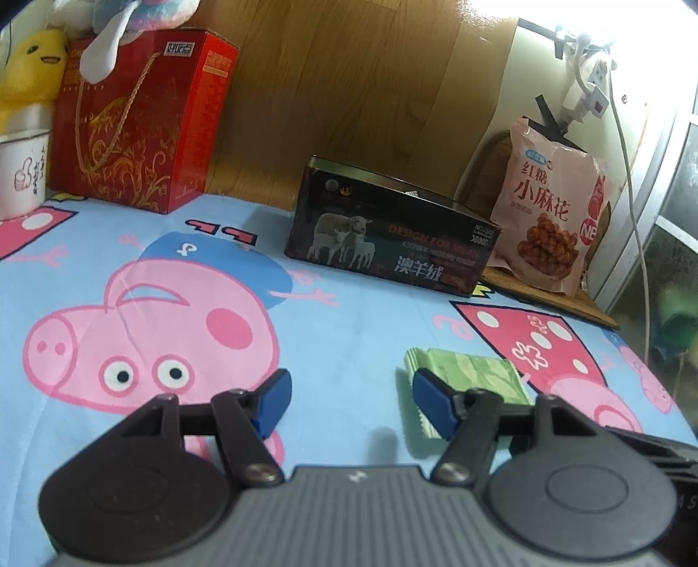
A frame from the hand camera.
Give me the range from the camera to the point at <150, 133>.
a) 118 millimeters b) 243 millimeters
b

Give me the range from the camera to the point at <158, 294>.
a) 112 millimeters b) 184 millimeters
b

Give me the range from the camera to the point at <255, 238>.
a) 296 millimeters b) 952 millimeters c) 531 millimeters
a

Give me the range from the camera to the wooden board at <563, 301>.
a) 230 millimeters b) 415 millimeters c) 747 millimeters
b

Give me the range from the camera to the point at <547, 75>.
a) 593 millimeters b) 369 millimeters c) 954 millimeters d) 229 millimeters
b

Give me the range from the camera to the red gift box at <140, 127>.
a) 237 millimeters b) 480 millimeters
a

